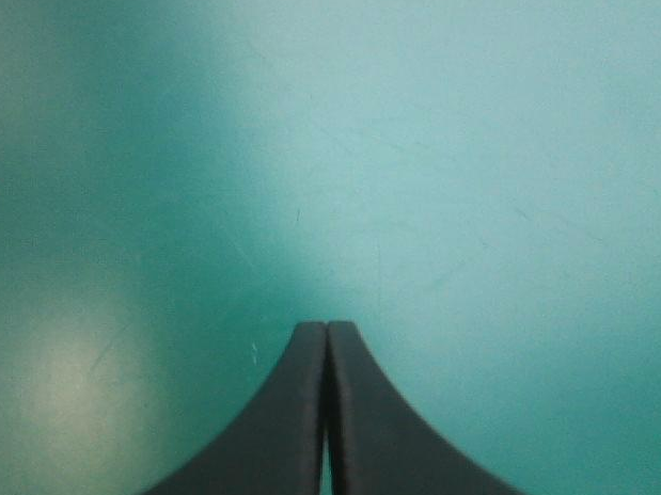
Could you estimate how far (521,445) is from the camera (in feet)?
0.869

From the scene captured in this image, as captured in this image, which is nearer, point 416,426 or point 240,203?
point 416,426

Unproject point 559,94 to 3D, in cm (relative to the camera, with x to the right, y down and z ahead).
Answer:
(12.1, -8.2, 28.0)

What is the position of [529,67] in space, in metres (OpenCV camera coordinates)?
(0.106, -0.096, 0.280)

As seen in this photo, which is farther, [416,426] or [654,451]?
[654,451]

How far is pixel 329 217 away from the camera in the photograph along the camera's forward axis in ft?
0.864

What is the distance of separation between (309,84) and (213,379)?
0.501ft

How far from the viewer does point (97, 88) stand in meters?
0.255

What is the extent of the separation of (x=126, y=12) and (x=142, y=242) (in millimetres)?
116

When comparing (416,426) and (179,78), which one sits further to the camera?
(179,78)

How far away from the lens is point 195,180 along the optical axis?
0.845 feet

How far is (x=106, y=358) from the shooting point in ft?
0.811

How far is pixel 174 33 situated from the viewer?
261 millimetres

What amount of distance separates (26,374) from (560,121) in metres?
0.289

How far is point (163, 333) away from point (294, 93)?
13.4 cm

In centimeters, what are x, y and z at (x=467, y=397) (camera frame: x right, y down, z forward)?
(6.6, 7.3, 26.3)

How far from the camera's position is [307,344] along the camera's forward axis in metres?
0.103

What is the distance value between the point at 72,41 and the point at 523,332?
10.44 inches

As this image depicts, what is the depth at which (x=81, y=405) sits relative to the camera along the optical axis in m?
0.245

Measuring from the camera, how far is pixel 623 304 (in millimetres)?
275

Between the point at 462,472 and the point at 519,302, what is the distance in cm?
21.8
